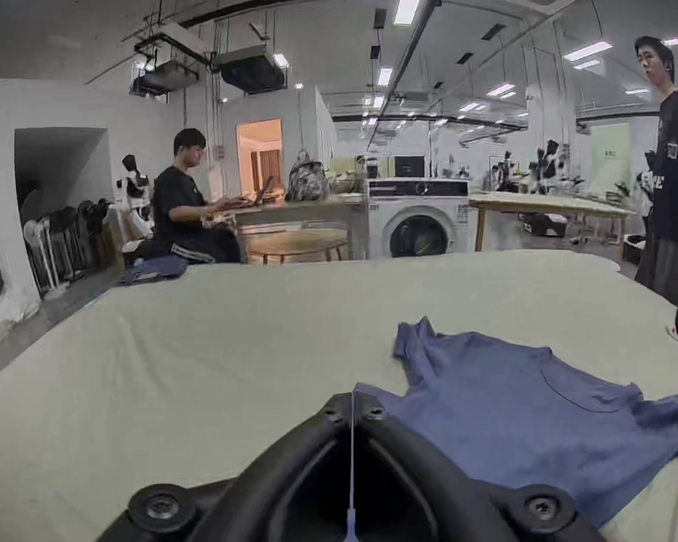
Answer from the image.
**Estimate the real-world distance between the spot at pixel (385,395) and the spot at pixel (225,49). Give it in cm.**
approx. 732.6 centimeters

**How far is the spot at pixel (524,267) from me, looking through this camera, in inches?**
approx. 33.1 inches

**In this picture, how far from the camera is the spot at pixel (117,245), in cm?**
approx. 369.2 centimeters

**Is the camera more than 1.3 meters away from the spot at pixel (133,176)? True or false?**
true

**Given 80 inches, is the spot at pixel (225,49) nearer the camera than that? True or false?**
false

